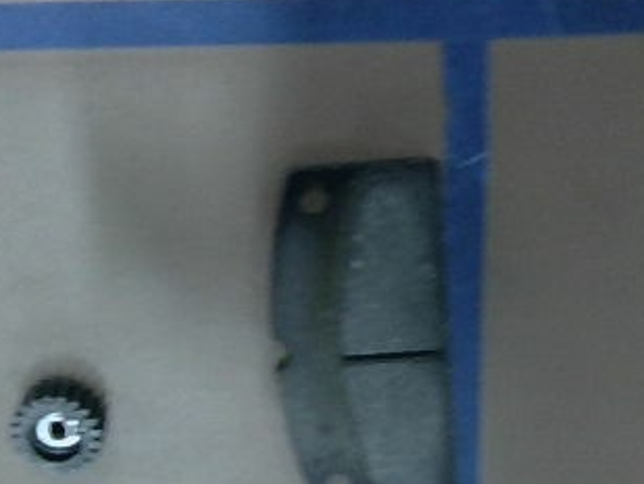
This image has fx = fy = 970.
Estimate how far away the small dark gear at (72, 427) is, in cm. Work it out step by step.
Real span ≈ 2.1 cm
Endpoints: (23, 403), (101, 442)
Span in the image = sqrt((101 - 23)^2 + (442 - 403)^2) = 87 px
Depth = focal length * real span / span in the image = 970 * 2.1 / 87 = 23.4 cm
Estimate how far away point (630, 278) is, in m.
0.23
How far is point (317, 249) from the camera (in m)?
0.22
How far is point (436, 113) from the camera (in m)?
0.22
